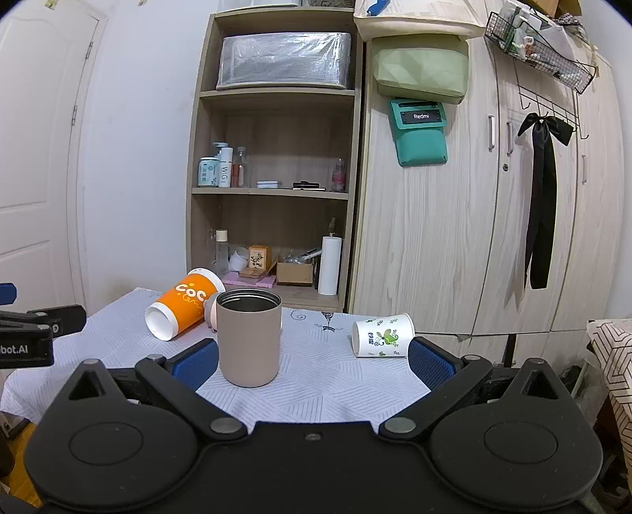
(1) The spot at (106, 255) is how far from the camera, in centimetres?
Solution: Looks like 128.1 cm.
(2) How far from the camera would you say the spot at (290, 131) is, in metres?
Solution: 1.022 m or so.
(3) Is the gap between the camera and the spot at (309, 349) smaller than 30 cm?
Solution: no
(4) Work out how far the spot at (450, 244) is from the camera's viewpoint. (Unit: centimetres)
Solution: 75.6 cm, roughly.
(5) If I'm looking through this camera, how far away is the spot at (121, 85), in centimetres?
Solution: It's 103.7 cm away.
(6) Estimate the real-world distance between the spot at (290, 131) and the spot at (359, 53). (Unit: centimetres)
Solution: Best guess: 41.6 cm.
